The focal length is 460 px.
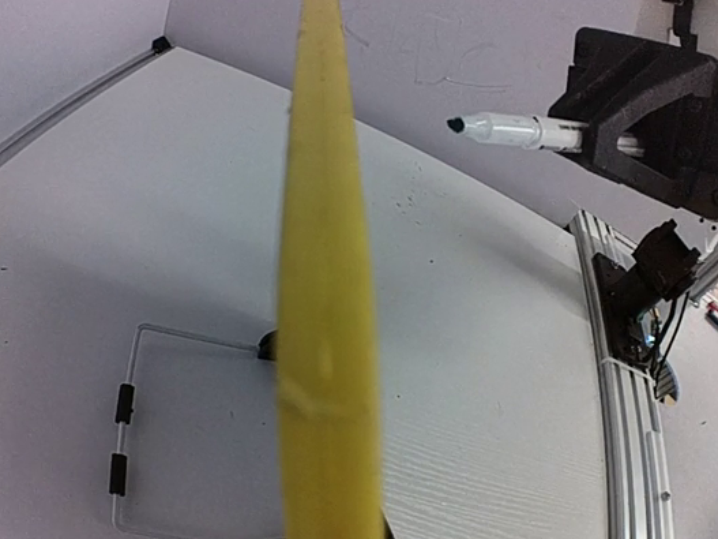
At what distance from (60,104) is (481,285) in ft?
1.876

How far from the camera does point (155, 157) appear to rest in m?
0.461

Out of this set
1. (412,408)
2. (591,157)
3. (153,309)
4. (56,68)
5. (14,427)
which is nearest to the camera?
(591,157)

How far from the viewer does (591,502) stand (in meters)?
0.381

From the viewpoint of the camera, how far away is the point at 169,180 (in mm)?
446

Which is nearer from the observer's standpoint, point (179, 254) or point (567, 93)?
point (567, 93)

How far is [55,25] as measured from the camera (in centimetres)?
41.0

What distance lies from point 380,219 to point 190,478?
35.4 cm

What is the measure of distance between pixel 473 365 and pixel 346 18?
0.499 meters

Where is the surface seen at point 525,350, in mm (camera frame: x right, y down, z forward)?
(183, 88, 483)

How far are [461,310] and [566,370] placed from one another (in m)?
0.147

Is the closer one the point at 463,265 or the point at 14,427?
the point at 14,427

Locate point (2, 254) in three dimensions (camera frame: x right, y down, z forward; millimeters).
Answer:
(-304, -14, 315)

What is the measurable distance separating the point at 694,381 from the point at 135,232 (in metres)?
0.779

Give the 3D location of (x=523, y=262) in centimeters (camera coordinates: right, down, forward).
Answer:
(22.0, -1.0, 59.4)

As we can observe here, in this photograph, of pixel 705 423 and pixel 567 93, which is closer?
pixel 567 93

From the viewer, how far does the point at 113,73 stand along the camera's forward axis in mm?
562

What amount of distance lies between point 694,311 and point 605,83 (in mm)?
812

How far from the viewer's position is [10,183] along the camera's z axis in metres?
0.362

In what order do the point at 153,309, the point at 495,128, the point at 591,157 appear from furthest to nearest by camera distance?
the point at 153,309, the point at 591,157, the point at 495,128

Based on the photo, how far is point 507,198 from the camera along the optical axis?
695 millimetres

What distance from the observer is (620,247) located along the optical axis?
715 mm

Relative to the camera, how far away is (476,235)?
590 millimetres
